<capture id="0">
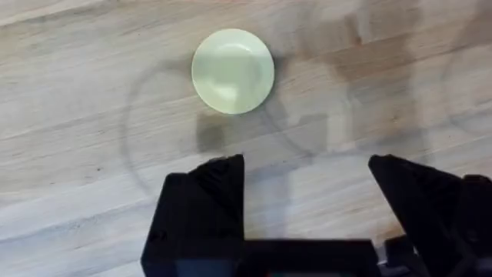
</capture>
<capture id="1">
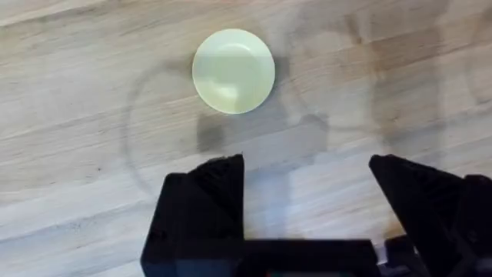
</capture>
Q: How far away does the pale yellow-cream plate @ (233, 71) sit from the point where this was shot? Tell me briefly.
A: It's about 39.3 cm away.
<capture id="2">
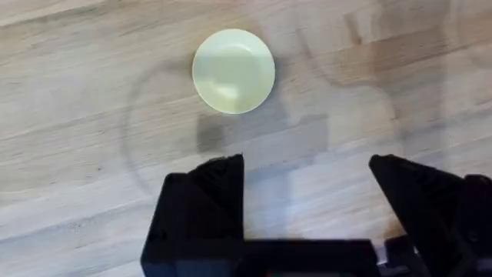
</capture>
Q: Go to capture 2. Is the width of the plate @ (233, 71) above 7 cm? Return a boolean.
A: True
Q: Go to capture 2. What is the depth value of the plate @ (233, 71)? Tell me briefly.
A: It's roughly 39.3 cm from the lens.
